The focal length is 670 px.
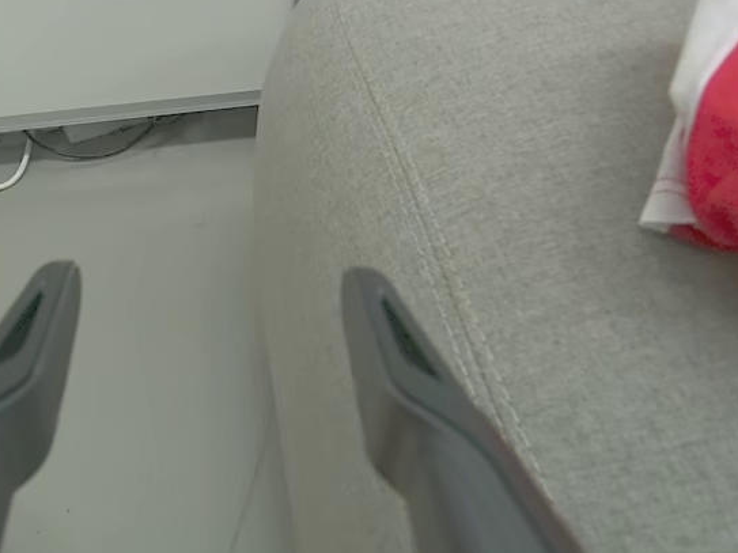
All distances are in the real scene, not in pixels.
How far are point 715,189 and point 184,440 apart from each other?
45.1 centimetres

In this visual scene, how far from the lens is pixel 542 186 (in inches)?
9.22

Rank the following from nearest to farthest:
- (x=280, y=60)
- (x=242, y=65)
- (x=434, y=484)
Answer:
(x=434, y=484) → (x=280, y=60) → (x=242, y=65)

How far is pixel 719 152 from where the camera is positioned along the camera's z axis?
170 millimetres

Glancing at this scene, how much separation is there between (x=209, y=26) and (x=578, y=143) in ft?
1.747

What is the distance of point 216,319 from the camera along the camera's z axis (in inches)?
24.29

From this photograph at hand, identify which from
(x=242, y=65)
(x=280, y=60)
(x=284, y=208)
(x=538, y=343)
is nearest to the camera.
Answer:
(x=538, y=343)

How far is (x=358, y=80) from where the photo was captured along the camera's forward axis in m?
0.310

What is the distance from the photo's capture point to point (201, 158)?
0.778 metres

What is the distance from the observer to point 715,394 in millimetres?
182

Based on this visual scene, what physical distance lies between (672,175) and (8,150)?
75.8cm

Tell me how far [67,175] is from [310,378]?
57.3cm

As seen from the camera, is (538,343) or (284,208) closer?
(538,343)

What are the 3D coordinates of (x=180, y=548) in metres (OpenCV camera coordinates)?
(-0.136, 0.198, 0.472)

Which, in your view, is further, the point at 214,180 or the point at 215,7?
the point at 214,180

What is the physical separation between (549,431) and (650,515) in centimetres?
2.9

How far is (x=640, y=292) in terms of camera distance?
0.666 feet

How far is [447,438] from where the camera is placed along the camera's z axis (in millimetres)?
77

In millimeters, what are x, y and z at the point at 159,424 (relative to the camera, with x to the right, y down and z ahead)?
(-173, 124, 535)

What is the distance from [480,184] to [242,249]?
47.1cm

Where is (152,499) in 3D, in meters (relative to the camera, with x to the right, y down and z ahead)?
(-0.164, 0.171, 0.492)

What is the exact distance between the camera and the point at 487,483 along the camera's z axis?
2.86 inches
